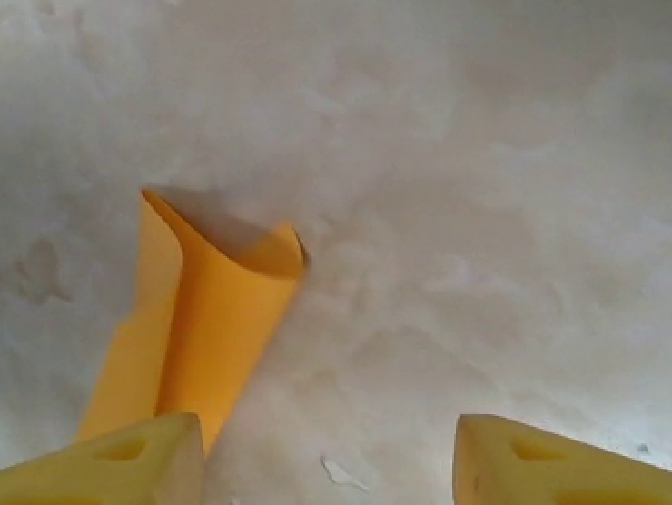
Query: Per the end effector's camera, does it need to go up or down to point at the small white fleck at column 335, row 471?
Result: Nudge it down.
